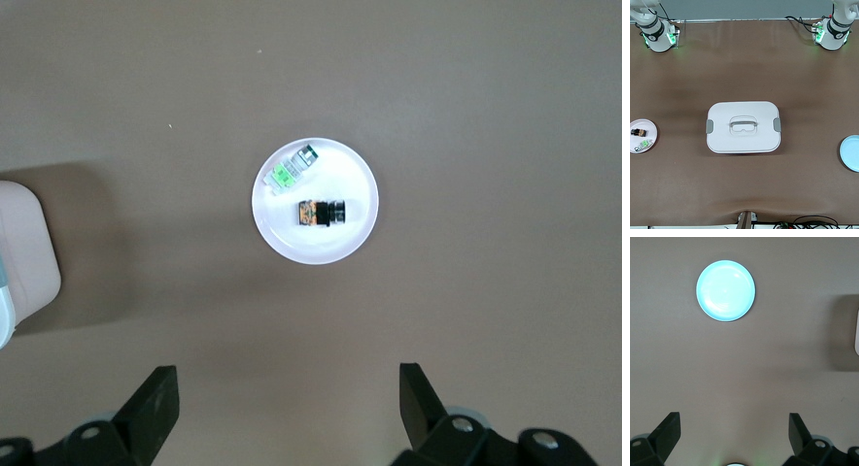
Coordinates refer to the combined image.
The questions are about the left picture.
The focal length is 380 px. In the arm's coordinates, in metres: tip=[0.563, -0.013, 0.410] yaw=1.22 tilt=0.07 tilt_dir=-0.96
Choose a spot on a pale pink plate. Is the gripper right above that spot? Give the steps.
Pale pink plate: at (331, 248)
Going straight down, the gripper lands at: (314, 227)
Error right in the picture ~ 0.026 m
Error up in the picture ~ -0.033 m
Picture right, in the arm's axes = (cos(yaw), sin(yaw)) = (cos(1.22), sin(1.22)) = (0.344, 0.939)
Picture up, in the arm's axes = (-sin(yaw), cos(yaw)) = (-0.939, 0.344)
Move = error right * picture right + error up * picture up = 0.026 * (0.344, 0.939) + (-0.033) * (-0.939, 0.344) = (0.040, 0.013) m
Goal = tip + move = (0.563, -0.013) + (0.040, 0.013) = (0.603, 0.000) m
Distance to move = sqrt(0.040**2 + 0.013**2) = 0.042 m
Lined up (within 0.02 m)? 0.042 >= 0.02, so no
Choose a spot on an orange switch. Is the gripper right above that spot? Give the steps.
Orange switch: at (323, 211)
Going straight down, the gripper lands at: (314, 227)
Error right in the picture ~ 0.016 m
Error up in the picture ~ 0.027 m
Picture right, in the arm's axes = (cos(yaw), sin(yaw)) = (cos(1.22), sin(1.22)) = (0.344, 0.939)
Picture up, in the arm's axes = (-sin(yaw), cos(yaw)) = (-0.939, 0.344)
Move = error right * picture right + error up * picture up = 0.016 * (0.344, 0.939) + 0.027 * (-0.939, 0.344) = (-0.020, 0.024) m
Goal = tip + move = (0.563, -0.013) + (-0.020, 0.024) = (0.543, 0.011) m
Distance to move = sqrt((-0.020)**2 + 0.024**2) = 0.031 m
Lined up (within 0.02 m)? 0.031 >= 0.02, so no
